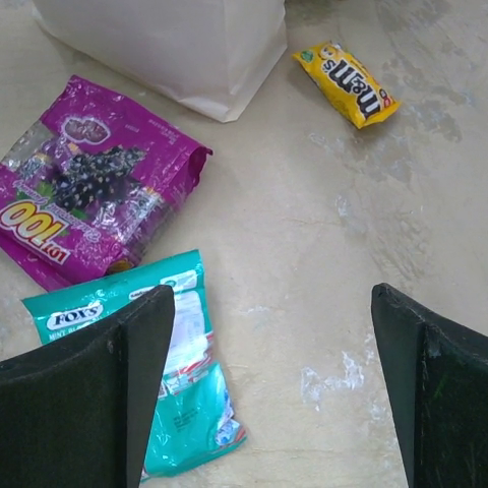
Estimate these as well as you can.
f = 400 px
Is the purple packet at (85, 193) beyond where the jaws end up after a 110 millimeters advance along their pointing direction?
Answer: yes
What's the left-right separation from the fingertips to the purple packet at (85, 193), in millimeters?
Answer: 153 millimeters left
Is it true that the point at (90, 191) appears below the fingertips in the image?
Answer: no
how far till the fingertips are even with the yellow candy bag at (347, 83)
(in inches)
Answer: 12.3 inches
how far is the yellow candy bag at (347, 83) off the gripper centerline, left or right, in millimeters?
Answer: 76 millimeters right
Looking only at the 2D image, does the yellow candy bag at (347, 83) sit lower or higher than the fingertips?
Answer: higher
